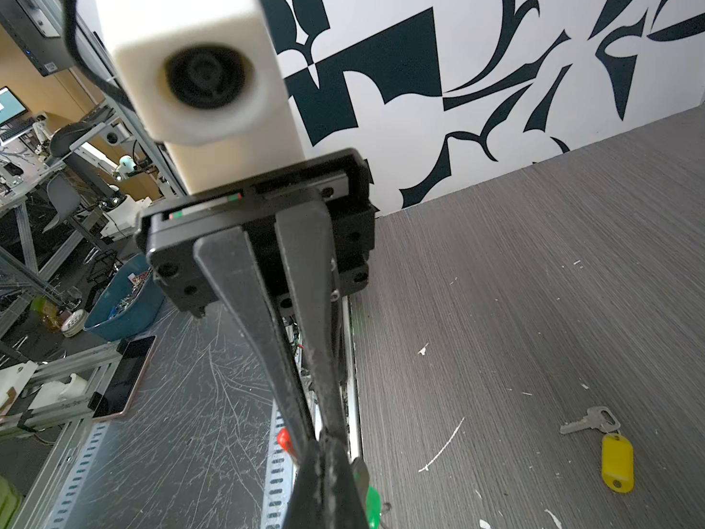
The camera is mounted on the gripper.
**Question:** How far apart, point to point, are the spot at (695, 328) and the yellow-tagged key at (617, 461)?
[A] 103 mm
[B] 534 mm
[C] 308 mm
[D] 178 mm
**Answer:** D

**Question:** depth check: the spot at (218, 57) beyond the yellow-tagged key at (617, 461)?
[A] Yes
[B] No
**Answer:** B

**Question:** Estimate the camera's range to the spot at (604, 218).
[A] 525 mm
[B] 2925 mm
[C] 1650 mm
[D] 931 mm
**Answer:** A

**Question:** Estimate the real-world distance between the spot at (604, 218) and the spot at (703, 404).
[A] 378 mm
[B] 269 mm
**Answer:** B

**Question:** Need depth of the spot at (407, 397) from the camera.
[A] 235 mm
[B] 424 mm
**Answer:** B

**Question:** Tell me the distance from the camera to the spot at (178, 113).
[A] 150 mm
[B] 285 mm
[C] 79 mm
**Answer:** C

